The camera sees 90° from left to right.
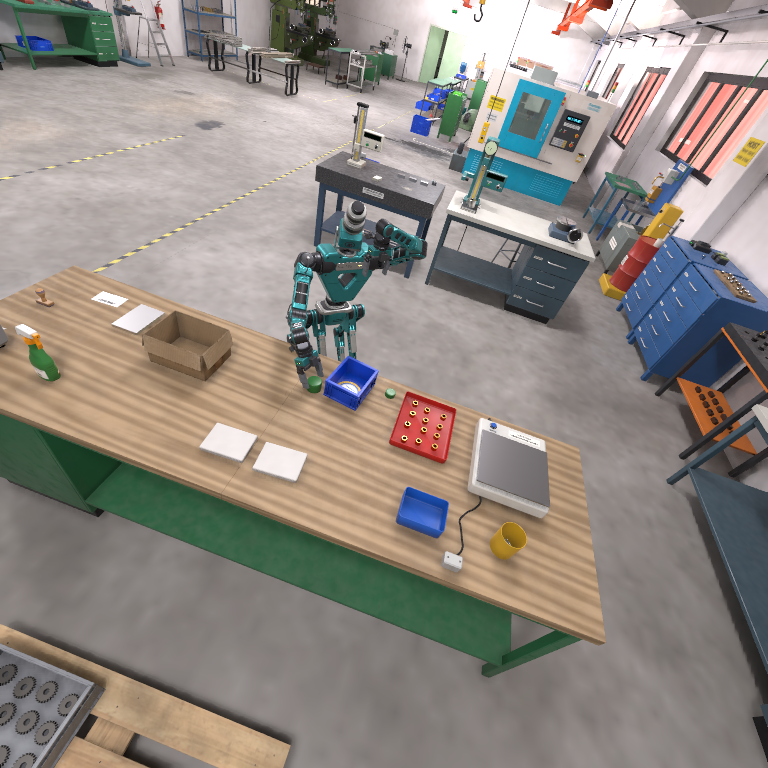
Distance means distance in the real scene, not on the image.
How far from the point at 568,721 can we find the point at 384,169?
183.36 inches

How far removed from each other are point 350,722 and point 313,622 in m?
0.399

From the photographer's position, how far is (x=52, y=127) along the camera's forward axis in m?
5.110

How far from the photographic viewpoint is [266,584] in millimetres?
1845

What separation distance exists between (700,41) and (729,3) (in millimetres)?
505

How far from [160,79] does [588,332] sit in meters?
9.982

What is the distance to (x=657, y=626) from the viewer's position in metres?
2.121

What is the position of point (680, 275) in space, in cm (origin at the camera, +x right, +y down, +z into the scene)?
(302.1, -110.5, 387.1)

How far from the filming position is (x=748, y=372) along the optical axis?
3352mm

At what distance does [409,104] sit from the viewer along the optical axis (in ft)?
42.740

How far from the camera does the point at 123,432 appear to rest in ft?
4.320

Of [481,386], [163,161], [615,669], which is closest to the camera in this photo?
[615,669]

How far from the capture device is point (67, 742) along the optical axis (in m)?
1.257

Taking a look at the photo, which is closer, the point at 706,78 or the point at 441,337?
the point at 441,337

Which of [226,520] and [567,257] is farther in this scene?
[567,257]

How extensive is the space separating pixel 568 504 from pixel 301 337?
1.252 metres

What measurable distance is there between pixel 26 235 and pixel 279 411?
11.729 ft

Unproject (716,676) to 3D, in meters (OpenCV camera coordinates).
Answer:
(1.752, 1.541, 2.002)

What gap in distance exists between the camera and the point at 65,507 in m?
1.889

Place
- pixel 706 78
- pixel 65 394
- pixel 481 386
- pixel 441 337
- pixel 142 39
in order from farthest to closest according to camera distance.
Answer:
1. pixel 142 39
2. pixel 706 78
3. pixel 441 337
4. pixel 481 386
5. pixel 65 394

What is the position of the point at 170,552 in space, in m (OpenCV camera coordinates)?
(-1.040, 0.821, 1.851)

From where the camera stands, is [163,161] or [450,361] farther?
[163,161]

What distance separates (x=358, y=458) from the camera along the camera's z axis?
4.766 feet
